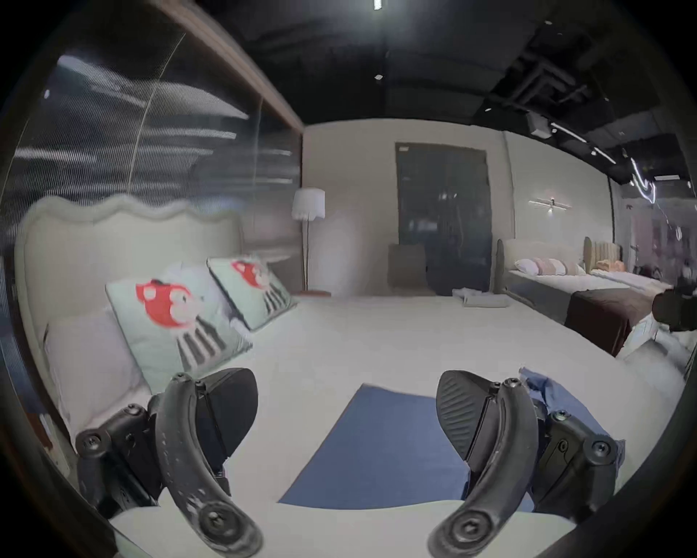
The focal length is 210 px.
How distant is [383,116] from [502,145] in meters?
1.982

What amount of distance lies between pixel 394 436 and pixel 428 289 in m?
1.664

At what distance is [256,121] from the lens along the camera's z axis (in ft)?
5.032

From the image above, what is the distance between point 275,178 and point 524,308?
8.375ft

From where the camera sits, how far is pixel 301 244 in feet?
9.174

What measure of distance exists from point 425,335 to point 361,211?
2.311m

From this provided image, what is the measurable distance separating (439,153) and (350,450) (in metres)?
3.321

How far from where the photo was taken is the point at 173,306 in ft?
1.613

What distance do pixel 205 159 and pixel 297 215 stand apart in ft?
3.981

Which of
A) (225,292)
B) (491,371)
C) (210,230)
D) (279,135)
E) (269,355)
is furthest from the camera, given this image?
(279,135)

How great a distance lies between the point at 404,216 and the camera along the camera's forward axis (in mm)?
2715

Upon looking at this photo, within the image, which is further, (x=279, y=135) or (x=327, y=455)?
(x=279, y=135)

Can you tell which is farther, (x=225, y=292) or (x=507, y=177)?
(x=507, y=177)

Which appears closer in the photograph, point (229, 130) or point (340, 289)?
point (229, 130)

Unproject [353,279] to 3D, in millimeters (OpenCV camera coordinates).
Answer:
(65, 5, 2906)

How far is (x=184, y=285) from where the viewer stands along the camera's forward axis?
22.83 inches

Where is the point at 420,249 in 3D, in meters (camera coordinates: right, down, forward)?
(0.712, -0.290, 1.971)

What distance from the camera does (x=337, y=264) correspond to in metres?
2.892

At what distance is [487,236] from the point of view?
259.2 cm

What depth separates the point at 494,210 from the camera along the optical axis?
2498mm

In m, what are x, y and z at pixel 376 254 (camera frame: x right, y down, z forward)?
(0.381, -0.338, 2.836)

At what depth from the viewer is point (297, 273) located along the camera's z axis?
2659 millimetres

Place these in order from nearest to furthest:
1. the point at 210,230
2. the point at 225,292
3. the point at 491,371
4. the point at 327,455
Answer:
the point at 327,455 → the point at 491,371 → the point at 225,292 → the point at 210,230
